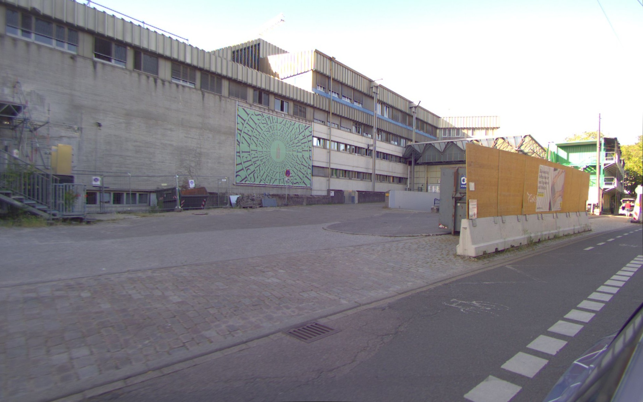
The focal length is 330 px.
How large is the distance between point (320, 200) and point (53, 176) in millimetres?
21484

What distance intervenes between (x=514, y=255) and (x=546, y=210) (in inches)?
191

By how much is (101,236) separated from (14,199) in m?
5.59

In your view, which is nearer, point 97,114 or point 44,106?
point 44,106

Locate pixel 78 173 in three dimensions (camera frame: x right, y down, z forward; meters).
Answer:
(-11.17, -1.08, 15.54)

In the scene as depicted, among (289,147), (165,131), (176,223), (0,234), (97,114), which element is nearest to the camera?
(0,234)

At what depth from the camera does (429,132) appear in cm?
5862

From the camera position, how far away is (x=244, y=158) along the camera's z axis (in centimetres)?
2800

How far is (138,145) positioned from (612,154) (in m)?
57.7

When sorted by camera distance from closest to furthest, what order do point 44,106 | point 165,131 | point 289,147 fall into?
point 44,106 < point 165,131 < point 289,147

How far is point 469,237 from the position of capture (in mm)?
9015

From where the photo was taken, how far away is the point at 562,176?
45.9 feet

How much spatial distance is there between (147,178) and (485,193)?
20458 mm

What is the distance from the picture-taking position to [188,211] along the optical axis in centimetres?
1827

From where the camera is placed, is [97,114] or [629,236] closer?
[629,236]

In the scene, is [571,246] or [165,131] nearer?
[571,246]

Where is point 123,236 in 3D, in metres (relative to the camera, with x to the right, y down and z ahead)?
(-5.75, 1.12, 9.89)

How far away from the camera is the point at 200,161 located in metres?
25.0

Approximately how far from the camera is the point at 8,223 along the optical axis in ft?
34.5

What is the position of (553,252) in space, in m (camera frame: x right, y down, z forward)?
(7.04, 1.58, 9.89)

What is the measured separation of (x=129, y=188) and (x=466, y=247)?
20302 millimetres

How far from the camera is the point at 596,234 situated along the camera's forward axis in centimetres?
1535

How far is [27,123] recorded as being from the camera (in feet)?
55.2
